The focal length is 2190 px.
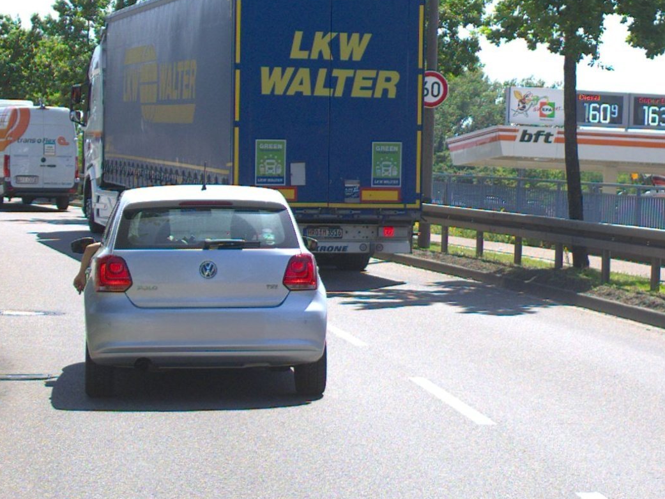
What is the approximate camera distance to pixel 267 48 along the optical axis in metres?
27.9

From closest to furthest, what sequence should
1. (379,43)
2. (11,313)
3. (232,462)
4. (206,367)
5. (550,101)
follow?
(232,462), (206,367), (11,313), (379,43), (550,101)

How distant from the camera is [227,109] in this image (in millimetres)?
30084

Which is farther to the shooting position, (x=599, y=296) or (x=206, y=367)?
(x=599, y=296)

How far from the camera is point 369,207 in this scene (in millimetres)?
28348

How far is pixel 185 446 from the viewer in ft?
40.8

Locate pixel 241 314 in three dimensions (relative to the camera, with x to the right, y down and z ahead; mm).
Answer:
(-591, 420, 14300)

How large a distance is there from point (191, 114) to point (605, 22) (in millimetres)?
8034

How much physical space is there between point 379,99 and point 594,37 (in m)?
2.88

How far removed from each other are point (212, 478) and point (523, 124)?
49448 mm

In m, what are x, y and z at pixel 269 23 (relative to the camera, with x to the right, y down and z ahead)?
(-0.80, -2.86, 27.91)

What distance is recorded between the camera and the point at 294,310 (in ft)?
47.1

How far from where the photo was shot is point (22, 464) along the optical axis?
11657mm

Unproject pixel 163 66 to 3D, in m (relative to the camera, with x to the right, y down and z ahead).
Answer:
(-2.77, -2.99, 35.89)

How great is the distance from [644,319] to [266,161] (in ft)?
22.9

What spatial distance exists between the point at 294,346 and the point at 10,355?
4797mm

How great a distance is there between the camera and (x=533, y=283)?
2742 cm

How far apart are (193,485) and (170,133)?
24700 mm

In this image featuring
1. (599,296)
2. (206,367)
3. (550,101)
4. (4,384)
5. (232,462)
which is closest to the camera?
(232,462)

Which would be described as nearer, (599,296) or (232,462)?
(232,462)

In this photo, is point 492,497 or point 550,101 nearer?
point 492,497

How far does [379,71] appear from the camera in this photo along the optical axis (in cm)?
2831

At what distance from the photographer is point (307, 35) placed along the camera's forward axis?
2804 centimetres
